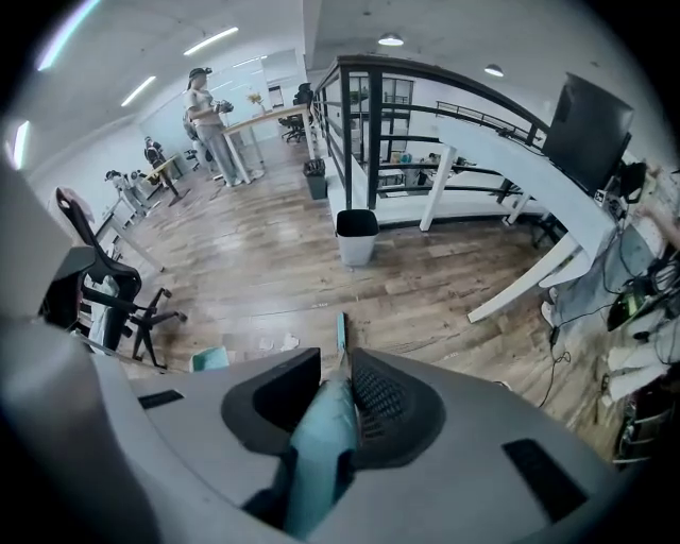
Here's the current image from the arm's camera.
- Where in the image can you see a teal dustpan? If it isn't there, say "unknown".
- x=210, y=359
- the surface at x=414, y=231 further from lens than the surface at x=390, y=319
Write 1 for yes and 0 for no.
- 1
